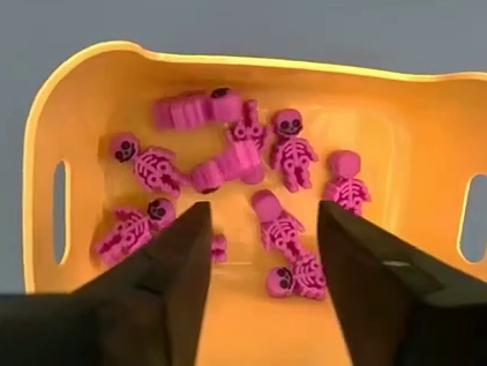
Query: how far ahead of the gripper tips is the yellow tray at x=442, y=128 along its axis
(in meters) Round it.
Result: 0.04 meters
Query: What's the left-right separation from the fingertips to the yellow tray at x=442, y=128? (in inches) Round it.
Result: 3 inches to the right
